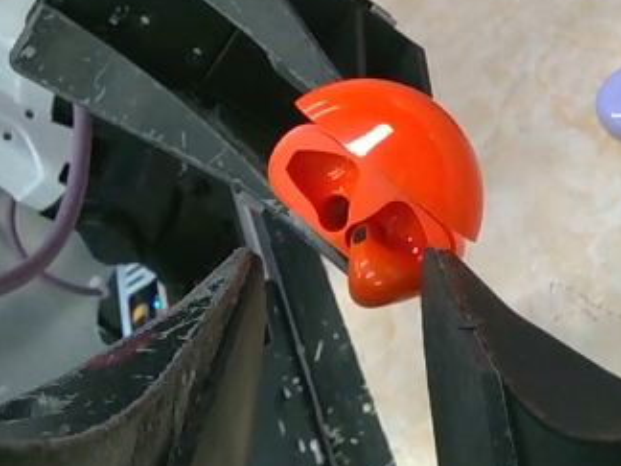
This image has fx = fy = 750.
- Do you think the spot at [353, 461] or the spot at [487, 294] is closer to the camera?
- The spot at [487, 294].
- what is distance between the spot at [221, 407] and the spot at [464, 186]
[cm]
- 6.9 centimetres.
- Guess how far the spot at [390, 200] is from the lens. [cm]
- 15.6 centimetres.
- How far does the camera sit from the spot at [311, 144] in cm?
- 16.4 centimetres.
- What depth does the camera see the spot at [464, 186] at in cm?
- 14.7 centimetres.
